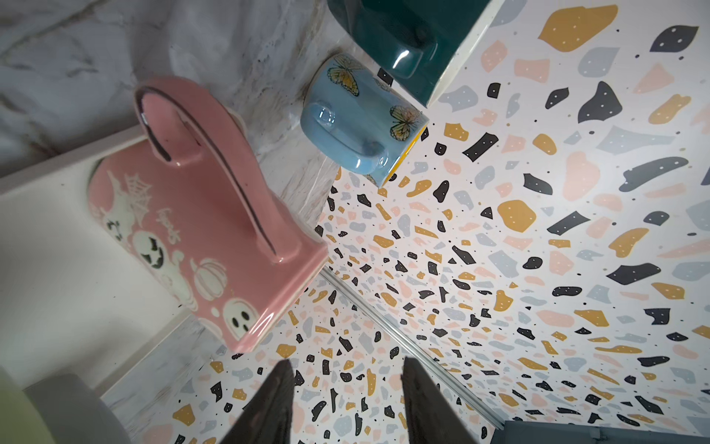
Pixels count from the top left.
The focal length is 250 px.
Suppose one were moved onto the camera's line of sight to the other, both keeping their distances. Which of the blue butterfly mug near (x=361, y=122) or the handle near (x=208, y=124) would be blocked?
the blue butterfly mug
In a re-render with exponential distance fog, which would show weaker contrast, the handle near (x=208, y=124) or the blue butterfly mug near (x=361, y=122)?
the blue butterfly mug
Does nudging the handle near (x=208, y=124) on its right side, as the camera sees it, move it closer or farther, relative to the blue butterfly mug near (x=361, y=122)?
farther
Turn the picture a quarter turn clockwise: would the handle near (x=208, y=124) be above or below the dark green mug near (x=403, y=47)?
above
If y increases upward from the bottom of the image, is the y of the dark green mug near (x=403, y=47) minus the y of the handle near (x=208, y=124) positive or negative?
positive
